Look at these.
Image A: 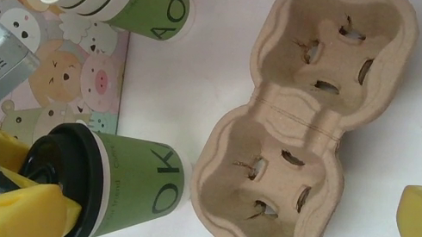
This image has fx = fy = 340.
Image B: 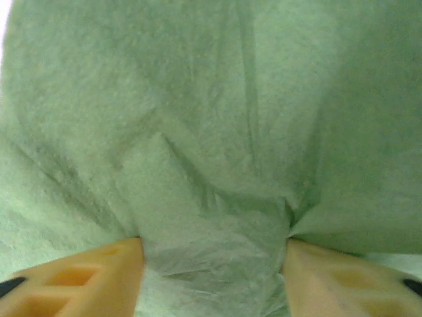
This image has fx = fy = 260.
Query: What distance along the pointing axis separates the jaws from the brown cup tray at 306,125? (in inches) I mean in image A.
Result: 4.9 inches
